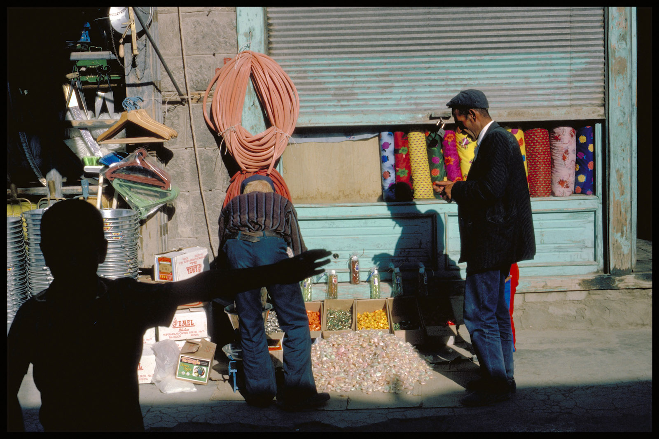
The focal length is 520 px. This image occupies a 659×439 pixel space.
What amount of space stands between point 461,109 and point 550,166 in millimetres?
2383

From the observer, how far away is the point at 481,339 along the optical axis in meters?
3.85

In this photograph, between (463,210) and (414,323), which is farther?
(414,323)

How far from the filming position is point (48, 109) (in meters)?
5.95

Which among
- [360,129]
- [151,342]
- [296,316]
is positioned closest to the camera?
[296,316]

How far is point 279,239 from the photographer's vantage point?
4.06 m

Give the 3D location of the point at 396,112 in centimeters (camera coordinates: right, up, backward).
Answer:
(73, 117, -564)

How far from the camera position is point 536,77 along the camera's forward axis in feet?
18.6

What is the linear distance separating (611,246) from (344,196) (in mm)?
2987

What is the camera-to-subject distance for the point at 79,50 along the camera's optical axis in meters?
5.86

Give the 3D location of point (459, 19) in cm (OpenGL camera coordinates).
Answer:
(141, 216, -560)

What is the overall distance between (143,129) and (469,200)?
3.37 meters

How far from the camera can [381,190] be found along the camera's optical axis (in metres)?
5.94

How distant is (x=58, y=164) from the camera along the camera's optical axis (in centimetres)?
586

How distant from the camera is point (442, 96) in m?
5.65

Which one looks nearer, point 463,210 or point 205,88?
point 463,210

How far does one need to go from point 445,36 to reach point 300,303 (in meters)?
3.41

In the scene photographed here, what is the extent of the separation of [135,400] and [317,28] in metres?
4.73

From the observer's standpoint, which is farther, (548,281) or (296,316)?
(548,281)

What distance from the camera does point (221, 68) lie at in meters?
5.50

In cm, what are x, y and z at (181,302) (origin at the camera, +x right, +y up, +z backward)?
(-47, -26, -164)

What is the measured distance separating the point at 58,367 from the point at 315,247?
4.12 m

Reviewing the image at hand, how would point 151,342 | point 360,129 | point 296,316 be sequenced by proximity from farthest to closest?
1. point 360,129
2. point 151,342
3. point 296,316
